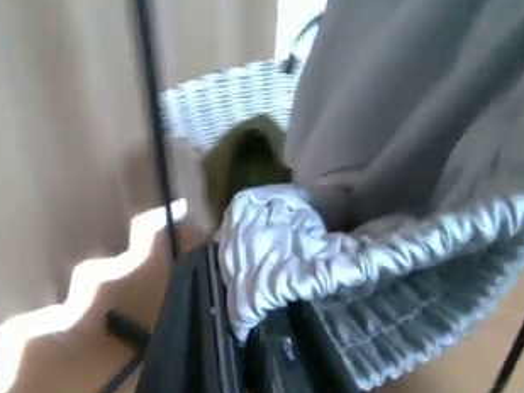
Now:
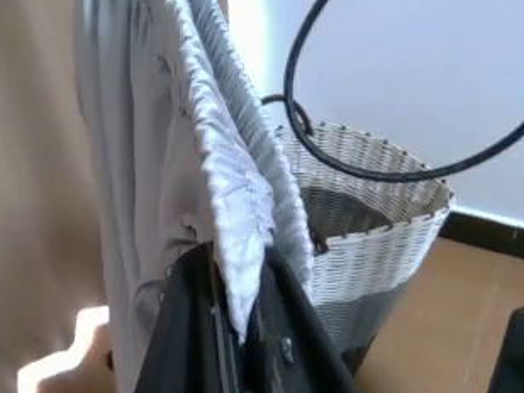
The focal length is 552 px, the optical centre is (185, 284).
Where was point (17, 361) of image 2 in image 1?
[0, 312]
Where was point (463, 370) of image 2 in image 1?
out of view
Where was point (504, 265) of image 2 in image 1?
out of view
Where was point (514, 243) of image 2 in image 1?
out of view
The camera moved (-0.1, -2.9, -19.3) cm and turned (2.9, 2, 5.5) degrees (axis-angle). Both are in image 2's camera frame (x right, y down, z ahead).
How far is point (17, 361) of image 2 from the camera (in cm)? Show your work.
In image 1: (0, 312)
Lens distortion: small
Corrected for the turn = (0, 312) rotated by (-2.9, -2, -5.5) degrees = (-18, 359)
Shift in x = -18 − 17 = -35 px
Pixels from centre = -18 − 185 = -203 px
Depth = (focal length × move right − pixels from centre × move ahead) ÷ shift = (552 × (-0.1) − (-203) × (-19.3)) ÷ (-35) = (-55.2 − 3917.9) ÷ (-35) = -3973.1 ÷ (-35) = 113.5 cm
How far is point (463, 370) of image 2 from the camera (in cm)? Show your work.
In image 1: out of view, so can't triangulate
Estimated depth ≈ 117.2 cm
